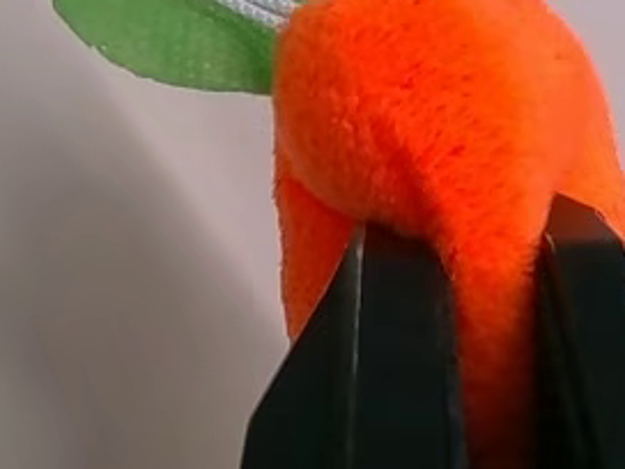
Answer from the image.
**Question:** Report the depth value at the spot at x=492, y=375. Measure in centimetres.
**Answer:** 7 centimetres

**Question:** Tell me the distance between the camera and the spot at x=453, y=458. Measure in centimetres.
**Answer:** 6 centimetres

**Question:** From where this photo was taken, how far away is the spot at x=460, y=357? Measure in centimetres.
**Answer:** 7 centimetres

**Question:** What's the distance to the spot at x=364, y=421 from the camera position? Measure in centimetres.
**Answer:** 6 centimetres

**Question:** Estimate the distance that separates the spot at x=364, y=421 and the spot at x=536, y=277. Measure in centimetres.
**Answer:** 2 centimetres

**Question:** Please report the distance between the lens and the spot at x=389, y=129. Measure in centimetres.
**Answer:** 8 centimetres

